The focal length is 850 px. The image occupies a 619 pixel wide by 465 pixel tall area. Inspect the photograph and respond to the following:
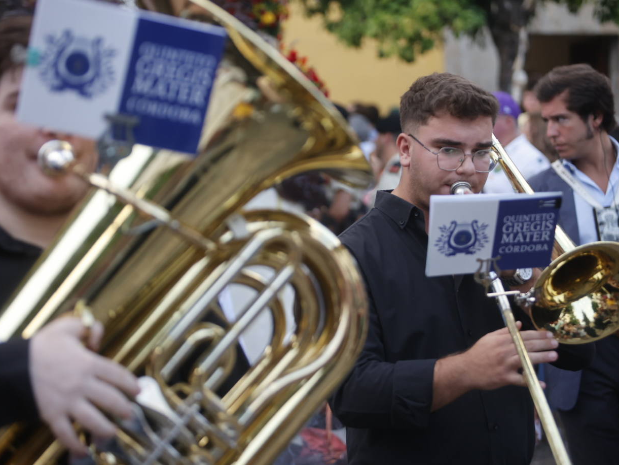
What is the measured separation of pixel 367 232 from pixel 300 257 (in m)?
0.97

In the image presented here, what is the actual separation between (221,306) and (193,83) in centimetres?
76

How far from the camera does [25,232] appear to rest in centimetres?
165

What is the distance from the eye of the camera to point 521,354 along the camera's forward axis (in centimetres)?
208

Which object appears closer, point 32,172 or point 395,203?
point 32,172

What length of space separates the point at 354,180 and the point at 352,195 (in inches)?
196

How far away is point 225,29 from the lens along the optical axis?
1.40 meters

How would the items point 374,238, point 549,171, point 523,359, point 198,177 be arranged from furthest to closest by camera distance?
point 549,171
point 374,238
point 523,359
point 198,177

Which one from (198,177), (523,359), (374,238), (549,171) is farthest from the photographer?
(549,171)

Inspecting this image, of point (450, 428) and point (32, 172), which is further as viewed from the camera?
point (450, 428)

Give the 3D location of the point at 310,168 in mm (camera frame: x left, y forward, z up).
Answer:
(-1, 1554, 116)

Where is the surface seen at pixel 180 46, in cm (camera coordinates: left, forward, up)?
(21, 137, 30)

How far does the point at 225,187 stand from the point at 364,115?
8843mm

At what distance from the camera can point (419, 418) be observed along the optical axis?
2.20 metres

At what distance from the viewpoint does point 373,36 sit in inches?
435

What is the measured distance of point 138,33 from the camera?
1.34m

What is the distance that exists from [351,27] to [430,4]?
1.45 meters

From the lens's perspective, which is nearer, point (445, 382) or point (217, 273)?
point (217, 273)

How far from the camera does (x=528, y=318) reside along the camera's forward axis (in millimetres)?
2541

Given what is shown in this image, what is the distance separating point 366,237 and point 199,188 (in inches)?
42.0

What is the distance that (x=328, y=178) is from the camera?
5.54 feet

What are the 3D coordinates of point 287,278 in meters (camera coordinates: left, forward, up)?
(0.04, 1.55, -0.08)

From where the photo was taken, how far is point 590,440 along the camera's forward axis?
3516 millimetres
